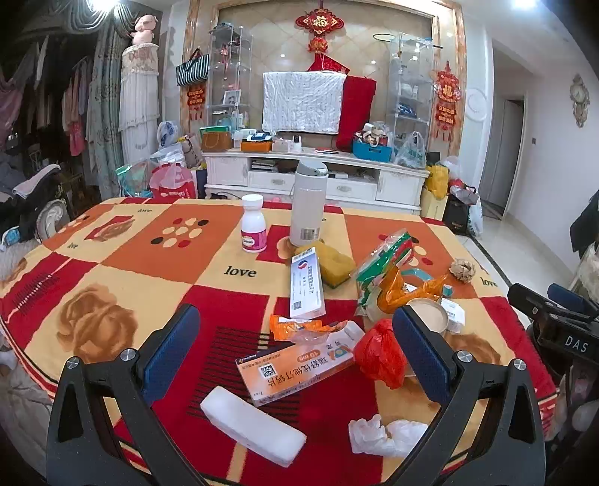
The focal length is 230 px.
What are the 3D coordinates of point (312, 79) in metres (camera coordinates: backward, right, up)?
(-1.687, 0.149, 1.482)

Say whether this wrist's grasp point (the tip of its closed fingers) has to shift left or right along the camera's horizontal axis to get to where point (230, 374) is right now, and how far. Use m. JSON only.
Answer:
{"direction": "left", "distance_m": 0.075}

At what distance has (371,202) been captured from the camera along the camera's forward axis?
1829 mm

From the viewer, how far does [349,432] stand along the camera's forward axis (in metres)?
0.159

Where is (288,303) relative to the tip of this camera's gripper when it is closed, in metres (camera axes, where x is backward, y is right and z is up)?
(-0.203, -0.011, -0.053)

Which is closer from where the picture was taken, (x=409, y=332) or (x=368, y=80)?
(x=409, y=332)

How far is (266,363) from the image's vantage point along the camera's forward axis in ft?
0.723

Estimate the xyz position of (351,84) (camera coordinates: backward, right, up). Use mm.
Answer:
(-1654, 491, 1430)

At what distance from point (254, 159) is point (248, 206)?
1645 mm

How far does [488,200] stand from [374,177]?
2972 mm

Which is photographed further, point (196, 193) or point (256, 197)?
point (196, 193)

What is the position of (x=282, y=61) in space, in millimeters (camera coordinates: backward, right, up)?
(-1679, -127, 1733)

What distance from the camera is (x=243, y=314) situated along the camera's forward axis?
307 mm

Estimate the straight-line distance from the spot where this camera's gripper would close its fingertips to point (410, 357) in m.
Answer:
0.070

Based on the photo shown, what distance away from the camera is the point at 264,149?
1.719m

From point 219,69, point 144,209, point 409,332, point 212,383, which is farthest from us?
point 219,69

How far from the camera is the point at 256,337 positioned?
0.902 feet

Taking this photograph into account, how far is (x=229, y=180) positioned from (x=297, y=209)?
1.652 m

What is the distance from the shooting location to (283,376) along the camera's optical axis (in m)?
0.208

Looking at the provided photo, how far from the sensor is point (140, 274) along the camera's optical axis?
350 millimetres

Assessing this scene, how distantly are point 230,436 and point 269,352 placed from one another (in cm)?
10.6

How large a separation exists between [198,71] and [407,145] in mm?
1987

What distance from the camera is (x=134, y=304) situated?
0.289 meters

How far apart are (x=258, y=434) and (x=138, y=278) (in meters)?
0.342

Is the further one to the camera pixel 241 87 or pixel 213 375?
pixel 241 87

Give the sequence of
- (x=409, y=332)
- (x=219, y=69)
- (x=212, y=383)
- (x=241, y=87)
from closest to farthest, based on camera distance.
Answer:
(x=409, y=332)
(x=212, y=383)
(x=219, y=69)
(x=241, y=87)

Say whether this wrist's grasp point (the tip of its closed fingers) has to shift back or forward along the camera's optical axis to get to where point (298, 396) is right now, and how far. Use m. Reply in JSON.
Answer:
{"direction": "forward", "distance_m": 0.076}
